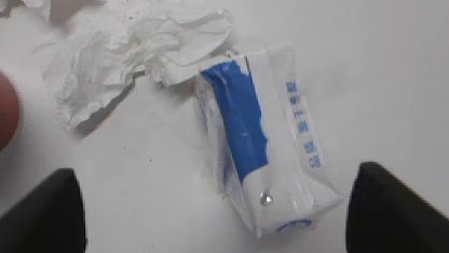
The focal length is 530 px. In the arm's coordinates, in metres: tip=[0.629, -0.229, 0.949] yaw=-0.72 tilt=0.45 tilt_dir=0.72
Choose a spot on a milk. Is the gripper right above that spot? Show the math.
Milk: at (261, 142)
Spot straight below the gripper: (195, 153)
Offset right in the image ~ 0.020 m
Offset up in the image ~ 0.012 m
Image right, in the arm's axes = (cos(yaw), sin(yaw)) = (cos(-0.72), sin(-0.72)) = (0.752, -0.659)
Image up, in the arm's axes = (-sin(yaw), cos(yaw)) = (0.659, 0.752)
Move = offset right * image right + offset up * image up = 0.020 * (0.752, -0.659) + 0.012 * (0.659, 0.752) = (0.023, -0.004) m
Goal = tip + move = (0.629, -0.229) + (0.023, -0.004) = (0.652, -0.233) m
Length of the move = sqrt(0.023**2 + (-0.004)**2) = 0.023 m
Lined up (within 0.02 m)? 0.023 >= 0.02, so no
